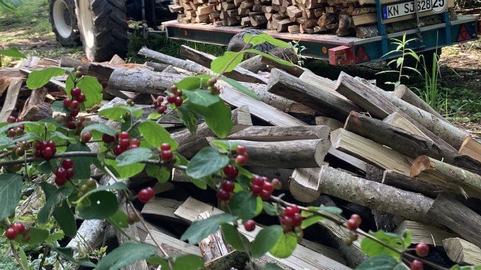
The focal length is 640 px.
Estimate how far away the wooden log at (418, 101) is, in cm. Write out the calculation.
Opposite edges: (393, 90), (443, 116)
True span: about 35.9 cm
Apparent span = sqrt((443 - 393)^2 + (116 - 90)^2) = 56 px
Depth = focal length * true span / apparent span = 640 * 35.9 / 56 = 410.3 cm
